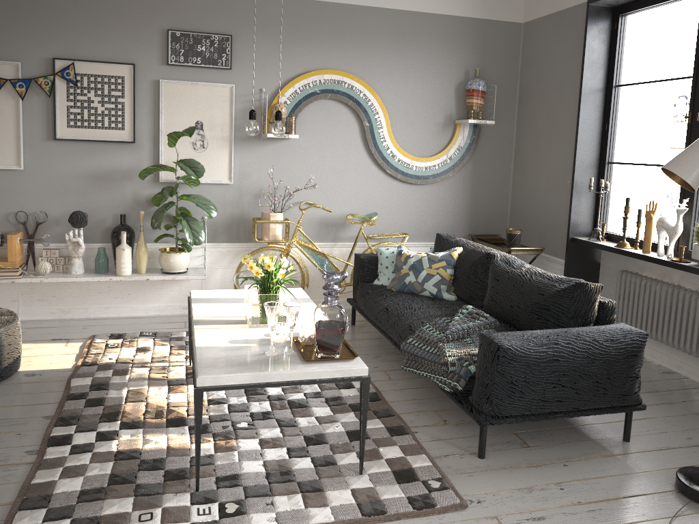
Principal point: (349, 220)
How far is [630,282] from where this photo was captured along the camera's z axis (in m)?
4.48

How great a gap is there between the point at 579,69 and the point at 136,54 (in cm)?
346

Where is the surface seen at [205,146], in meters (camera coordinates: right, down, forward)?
(-1.17, -0.60, 4.87)

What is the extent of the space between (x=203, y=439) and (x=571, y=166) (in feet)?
11.4

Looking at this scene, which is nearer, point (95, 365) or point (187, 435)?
point (187, 435)

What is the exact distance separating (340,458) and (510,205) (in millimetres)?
3560

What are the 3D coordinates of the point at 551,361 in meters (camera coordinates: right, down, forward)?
(0.93, 0.65, 2.79)

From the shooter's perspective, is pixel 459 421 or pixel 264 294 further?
pixel 459 421

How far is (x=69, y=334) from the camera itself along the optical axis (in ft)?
14.3

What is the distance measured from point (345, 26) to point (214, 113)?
1.32 meters

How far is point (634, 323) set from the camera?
14.4 feet

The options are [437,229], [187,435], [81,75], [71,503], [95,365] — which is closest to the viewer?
[71,503]

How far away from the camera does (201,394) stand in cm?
239

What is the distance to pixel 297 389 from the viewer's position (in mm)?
3528

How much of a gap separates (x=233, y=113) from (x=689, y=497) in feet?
12.8

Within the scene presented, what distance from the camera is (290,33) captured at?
4.97m

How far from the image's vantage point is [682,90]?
42.2 meters

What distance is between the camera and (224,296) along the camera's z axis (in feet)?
11.9

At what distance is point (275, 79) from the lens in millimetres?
4977

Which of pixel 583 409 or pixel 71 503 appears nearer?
pixel 71 503

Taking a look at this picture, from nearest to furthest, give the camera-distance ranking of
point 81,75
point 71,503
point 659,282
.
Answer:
point 71,503, point 659,282, point 81,75

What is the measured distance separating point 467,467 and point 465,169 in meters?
3.25

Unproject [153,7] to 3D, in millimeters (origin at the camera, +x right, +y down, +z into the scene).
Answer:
(-1513, -1642, 4656)
